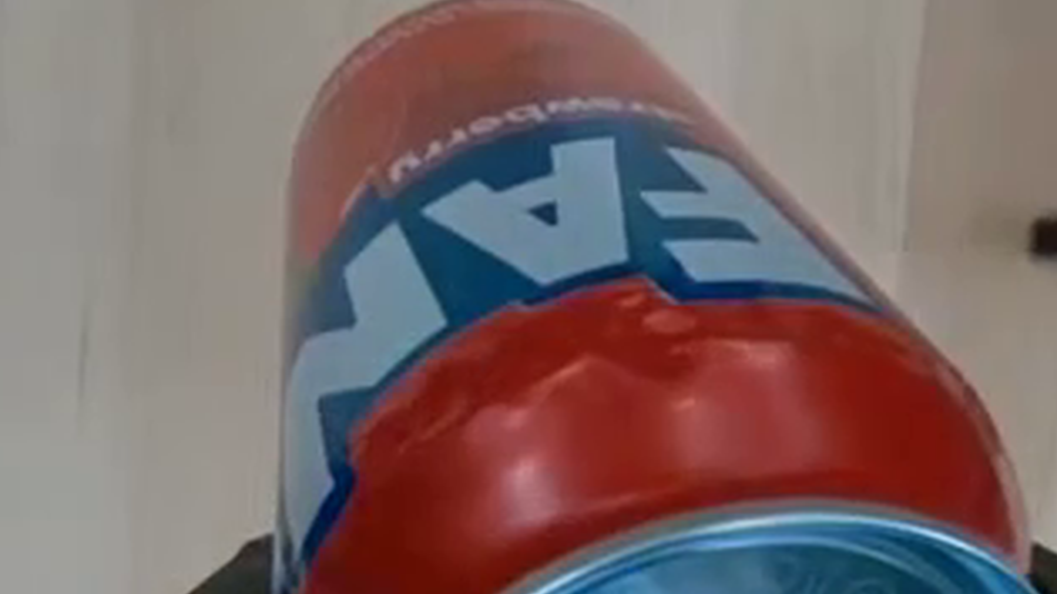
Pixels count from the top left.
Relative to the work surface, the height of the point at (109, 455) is 0.0 inches.
